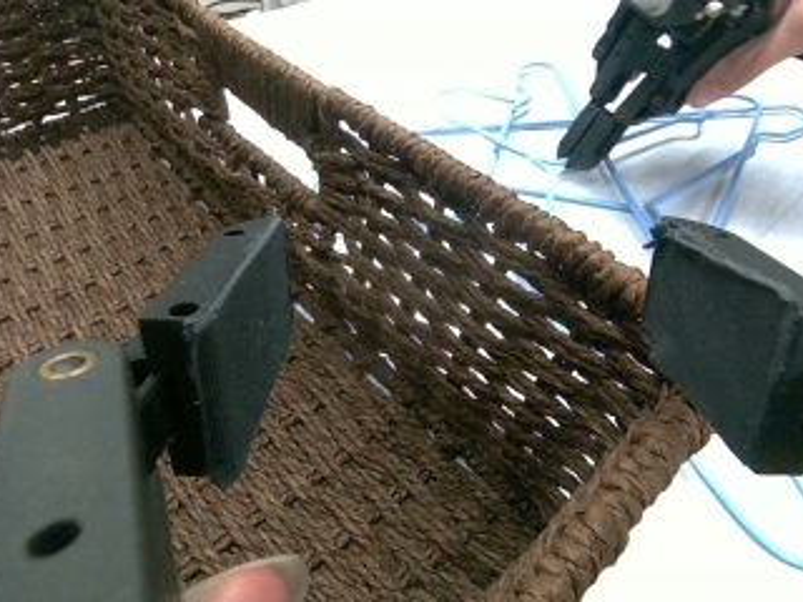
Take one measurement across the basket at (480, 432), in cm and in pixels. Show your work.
Actual span ≈ 16.7 cm
Edges: (304, 73), (304, 558)
Span in pixels = 558 - 73 = 485 px
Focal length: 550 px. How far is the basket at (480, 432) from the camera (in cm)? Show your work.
Depth = focal length × actual span / span in pixels = 550 × 16.7 / 485 = 18.9 cm
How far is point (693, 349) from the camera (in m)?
0.09
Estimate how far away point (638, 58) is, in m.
0.31
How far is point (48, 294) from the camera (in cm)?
25.1
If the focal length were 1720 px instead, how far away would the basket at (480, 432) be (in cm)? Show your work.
Depth = focal length × actual span / span in pixels = 1720 × 16.7 / 485 = 59.2 cm
